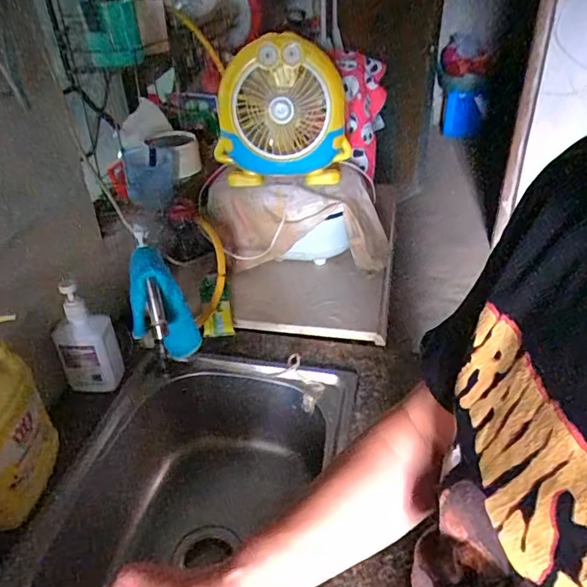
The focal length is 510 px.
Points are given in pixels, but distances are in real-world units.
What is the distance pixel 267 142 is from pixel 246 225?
6.81 inches

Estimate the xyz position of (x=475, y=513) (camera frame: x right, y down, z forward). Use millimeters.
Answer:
(93, 113, 263)

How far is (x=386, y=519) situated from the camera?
40.2cm

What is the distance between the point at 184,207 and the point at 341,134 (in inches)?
14.61

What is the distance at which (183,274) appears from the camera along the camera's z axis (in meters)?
1.09

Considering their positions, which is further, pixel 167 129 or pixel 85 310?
pixel 167 129

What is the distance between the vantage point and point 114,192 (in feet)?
3.21

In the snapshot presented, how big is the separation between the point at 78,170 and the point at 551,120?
1.86 m

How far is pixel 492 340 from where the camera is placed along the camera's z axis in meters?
0.29

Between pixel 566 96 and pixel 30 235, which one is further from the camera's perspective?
pixel 566 96

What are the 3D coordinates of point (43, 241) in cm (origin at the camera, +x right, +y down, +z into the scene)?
(-39.4, -8.2, 80.4)

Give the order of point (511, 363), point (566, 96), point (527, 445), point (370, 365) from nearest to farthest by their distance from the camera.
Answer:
point (527, 445), point (511, 363), point (370, 365), point (566, 96)

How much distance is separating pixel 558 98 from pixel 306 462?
1796mm

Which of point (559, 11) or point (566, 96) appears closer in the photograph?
point (559, 11)

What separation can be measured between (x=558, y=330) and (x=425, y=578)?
0.17 meters

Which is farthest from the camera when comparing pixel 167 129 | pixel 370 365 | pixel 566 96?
pixel 566 96

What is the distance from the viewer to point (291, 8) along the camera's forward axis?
5.089 ft

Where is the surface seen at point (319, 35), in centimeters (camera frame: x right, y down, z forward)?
(9.0, -88.9, 175.9)

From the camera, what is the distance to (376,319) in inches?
37.81

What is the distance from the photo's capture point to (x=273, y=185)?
3.453ft

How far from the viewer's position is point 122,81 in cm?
104.0

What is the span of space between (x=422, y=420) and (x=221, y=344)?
0.58 meters

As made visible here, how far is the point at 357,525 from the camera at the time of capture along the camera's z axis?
395 mm
